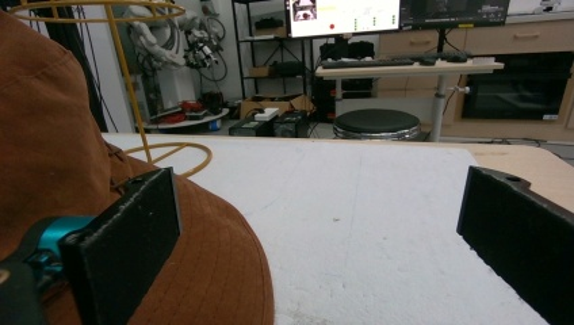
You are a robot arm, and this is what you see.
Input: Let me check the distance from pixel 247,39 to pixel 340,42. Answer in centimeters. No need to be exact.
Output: 156 cm
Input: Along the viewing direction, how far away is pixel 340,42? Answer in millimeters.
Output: 1727 mm
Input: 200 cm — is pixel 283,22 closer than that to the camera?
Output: No
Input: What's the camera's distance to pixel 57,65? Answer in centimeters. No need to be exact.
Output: 14 cm
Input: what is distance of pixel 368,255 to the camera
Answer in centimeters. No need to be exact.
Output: 20 cm
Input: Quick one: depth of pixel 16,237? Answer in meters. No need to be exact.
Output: 0.11 m
